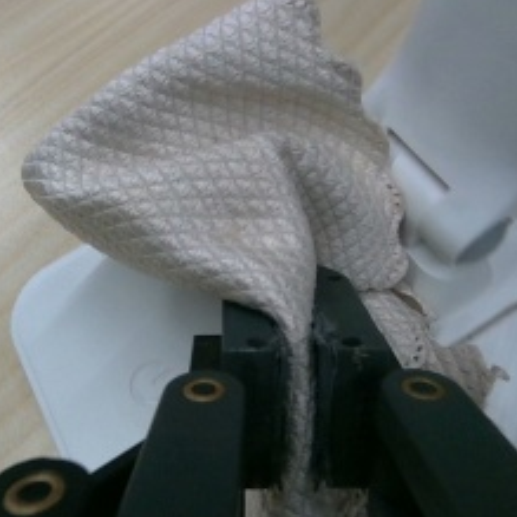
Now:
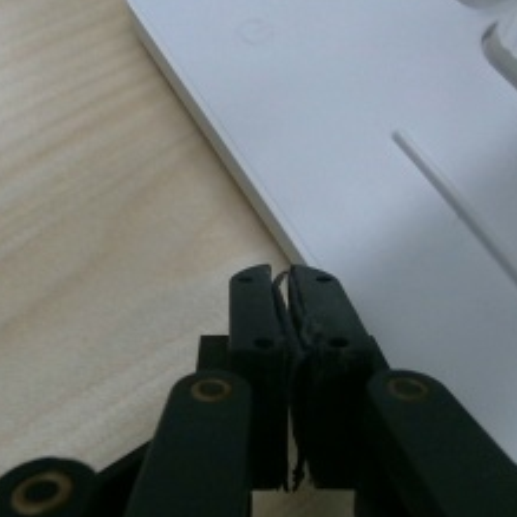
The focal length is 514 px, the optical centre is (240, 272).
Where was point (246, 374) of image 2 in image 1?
on the gripper
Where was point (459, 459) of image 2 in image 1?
on the gripper
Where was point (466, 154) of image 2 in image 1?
out of view
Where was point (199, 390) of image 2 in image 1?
on the gripper
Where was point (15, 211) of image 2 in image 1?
out of view
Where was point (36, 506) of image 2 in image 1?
on the gripper
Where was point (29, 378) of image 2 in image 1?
out of view
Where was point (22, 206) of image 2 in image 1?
out of view
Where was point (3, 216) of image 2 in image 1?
out of view
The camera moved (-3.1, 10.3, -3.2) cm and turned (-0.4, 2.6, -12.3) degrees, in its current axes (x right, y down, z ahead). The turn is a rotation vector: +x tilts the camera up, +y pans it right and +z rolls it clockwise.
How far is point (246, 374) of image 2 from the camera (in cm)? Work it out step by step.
Match in image 1: it moves with the camera, so can't triangulate
Depth ≈ 7.7 cm
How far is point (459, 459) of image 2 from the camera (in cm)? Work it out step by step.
Match in image 1: it moves with the camera, so can't triangulate
Depth ≈ 5.5 cm
